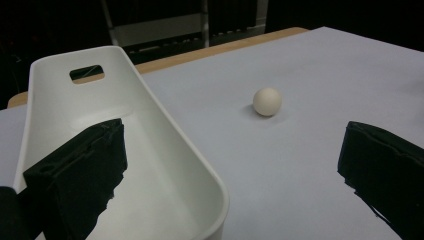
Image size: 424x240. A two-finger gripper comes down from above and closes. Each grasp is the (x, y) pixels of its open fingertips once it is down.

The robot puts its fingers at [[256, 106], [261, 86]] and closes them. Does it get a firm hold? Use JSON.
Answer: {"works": false, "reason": "finger_hits_object"}

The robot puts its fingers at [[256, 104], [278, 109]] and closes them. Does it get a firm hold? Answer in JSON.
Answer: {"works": false, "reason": "too_narrow"}

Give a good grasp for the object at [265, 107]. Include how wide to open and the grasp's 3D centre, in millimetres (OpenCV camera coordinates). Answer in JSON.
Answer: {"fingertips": [[243, 112], [287, 105]], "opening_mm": 69, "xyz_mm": [78, -16, 313]}

